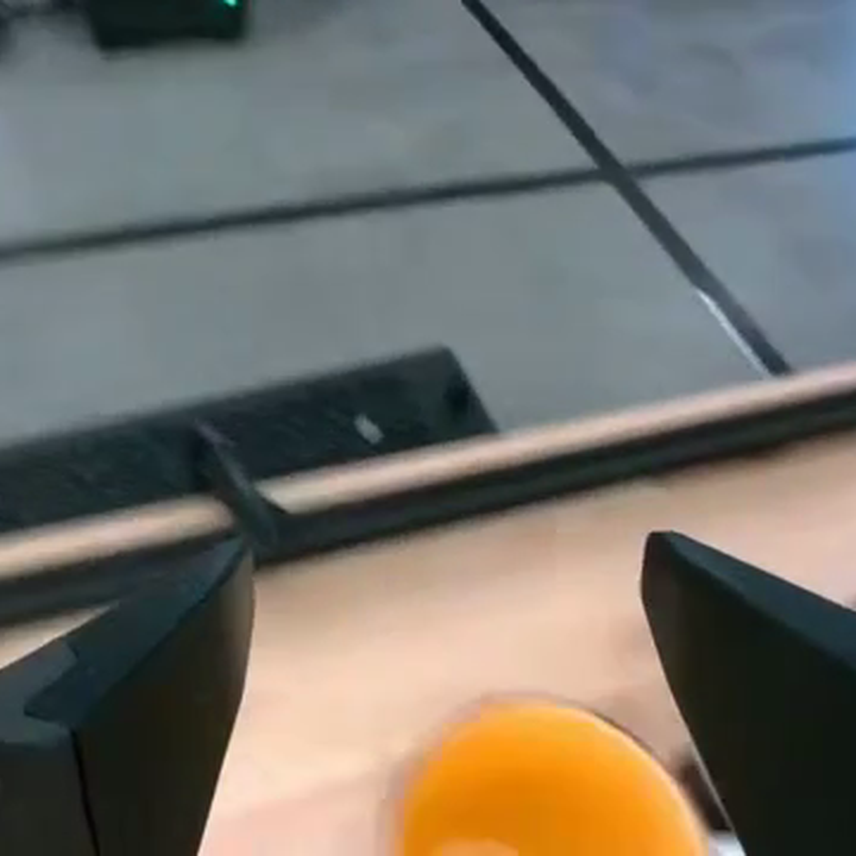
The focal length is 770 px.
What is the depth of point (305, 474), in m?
0.710
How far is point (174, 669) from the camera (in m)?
0.076
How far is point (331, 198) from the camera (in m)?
1.913
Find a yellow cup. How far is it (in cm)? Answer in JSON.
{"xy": [538, 783], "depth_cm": 21.9}
